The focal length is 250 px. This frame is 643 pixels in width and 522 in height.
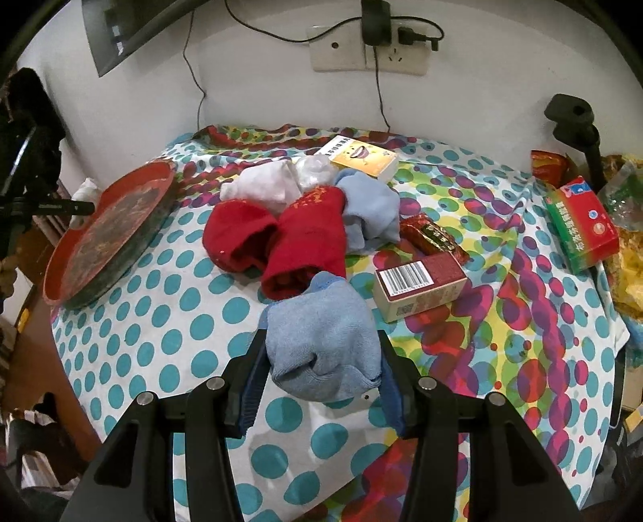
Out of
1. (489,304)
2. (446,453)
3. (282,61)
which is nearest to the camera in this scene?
(446,453)

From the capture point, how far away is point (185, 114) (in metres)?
0.43

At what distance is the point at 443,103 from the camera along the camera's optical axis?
0.26 metres

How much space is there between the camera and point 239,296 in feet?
0.66

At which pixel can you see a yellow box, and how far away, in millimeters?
[362, 159], 248 millimeters

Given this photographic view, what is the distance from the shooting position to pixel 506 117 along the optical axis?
228mm

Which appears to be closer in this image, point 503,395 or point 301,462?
point 503,395

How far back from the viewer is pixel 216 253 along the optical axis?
16.0 centimetres

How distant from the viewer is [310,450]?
12.2 cm

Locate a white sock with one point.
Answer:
[261,189]

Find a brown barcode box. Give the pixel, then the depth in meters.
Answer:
[418,285], 0.151 meters

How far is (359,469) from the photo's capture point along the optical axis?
0.10m

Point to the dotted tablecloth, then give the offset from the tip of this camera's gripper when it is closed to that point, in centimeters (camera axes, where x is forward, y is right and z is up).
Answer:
(169,321), offset (6.3, -14.0, -0.8)

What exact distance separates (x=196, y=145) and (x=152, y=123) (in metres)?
0.28

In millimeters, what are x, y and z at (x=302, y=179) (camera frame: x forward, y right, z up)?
(243, -20, 96)

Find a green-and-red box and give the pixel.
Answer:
[579,225]

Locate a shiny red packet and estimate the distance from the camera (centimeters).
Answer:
[434,237], 18.8 centimeters

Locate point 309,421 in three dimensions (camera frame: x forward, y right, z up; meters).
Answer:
(0.135, -0.008, -0.093)

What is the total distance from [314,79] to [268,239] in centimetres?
31.6

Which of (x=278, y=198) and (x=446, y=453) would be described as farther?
(x=278, y=198)

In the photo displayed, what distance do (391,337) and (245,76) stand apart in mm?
473

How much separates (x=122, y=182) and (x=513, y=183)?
2.327 ft

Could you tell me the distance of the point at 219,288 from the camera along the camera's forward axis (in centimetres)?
20.8
